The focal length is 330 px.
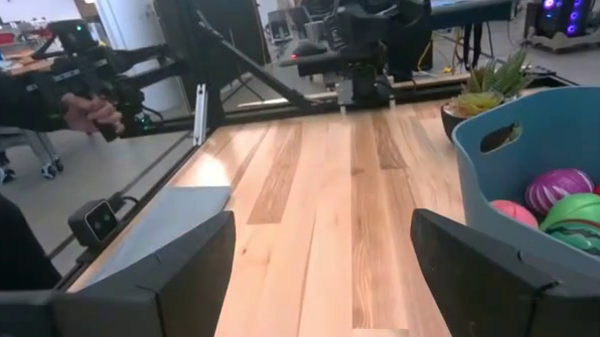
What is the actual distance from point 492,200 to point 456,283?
0.985 feet

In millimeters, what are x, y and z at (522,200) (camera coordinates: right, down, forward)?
(240, 35, 354)

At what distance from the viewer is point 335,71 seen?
1.099 metres

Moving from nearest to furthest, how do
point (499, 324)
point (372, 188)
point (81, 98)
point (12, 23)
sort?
point (499, 324) < point (372, 188) < point (81, 98) < point (12, 23)

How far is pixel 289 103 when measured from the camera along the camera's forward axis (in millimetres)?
804

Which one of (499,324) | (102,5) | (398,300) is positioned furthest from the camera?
(102,5)

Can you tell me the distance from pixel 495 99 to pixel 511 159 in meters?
0.155

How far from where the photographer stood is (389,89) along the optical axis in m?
0.724

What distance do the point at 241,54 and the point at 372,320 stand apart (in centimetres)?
61.5

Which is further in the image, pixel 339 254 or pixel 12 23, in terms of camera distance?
pixel 12 23

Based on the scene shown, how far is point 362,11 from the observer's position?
1.695 ft

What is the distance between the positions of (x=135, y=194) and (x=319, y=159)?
0.319 meters

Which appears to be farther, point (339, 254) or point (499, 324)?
point (339, 254)

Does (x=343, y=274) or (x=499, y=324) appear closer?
(x=499, y=324)

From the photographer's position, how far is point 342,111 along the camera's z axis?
0.734 m

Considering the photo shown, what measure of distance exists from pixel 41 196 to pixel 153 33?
2.459 meters

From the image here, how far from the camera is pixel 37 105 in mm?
475

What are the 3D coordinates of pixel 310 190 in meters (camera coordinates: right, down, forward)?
(0.015, 0.032, 0.469)

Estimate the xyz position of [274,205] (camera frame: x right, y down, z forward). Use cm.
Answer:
(-3.5, 5.1, 44.9)

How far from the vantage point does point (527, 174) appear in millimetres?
348

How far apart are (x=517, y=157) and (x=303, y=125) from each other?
44.1 cm

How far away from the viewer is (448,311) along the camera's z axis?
8.6 cm

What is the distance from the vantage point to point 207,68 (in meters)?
0.747
